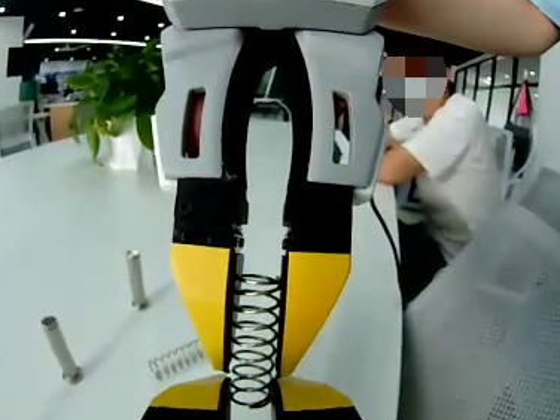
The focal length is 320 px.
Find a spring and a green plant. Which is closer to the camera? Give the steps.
Spring: pixel (264, 325), depth ~ 10.7 cm
Green plant: pixel (121, 87), depth ~ 54.1 cm
Comparison: 10.7 < 54.1
Closer: spring
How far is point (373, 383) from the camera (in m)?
0.215
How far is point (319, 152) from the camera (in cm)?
9.6
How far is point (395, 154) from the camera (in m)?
0.683
